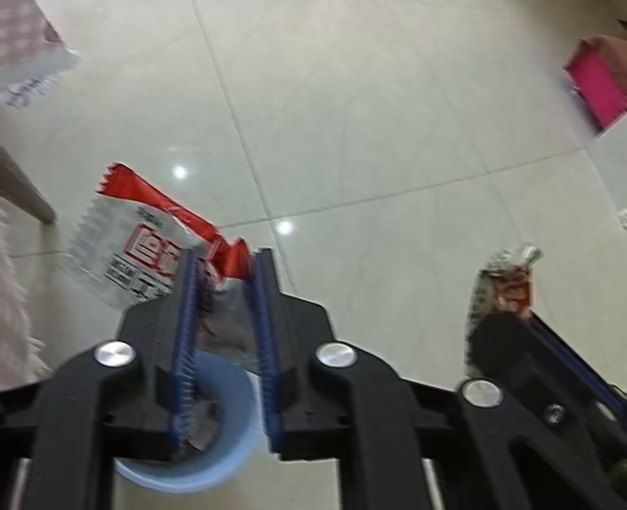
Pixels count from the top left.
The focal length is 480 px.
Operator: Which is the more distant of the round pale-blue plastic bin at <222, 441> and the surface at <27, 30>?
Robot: the round pale-blue plastic bin at <222, 441>
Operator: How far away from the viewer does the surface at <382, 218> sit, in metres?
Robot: approximately 1.22m
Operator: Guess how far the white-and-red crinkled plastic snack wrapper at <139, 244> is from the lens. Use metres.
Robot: approximately 0.14m
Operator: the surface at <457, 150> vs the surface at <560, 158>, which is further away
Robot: the surface at <560, 158>
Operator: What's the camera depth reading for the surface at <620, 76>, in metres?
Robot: approximately 1.66m
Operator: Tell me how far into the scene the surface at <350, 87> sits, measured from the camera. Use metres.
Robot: approximately 1.36m
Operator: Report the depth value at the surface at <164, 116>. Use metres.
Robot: approximately 1.06m
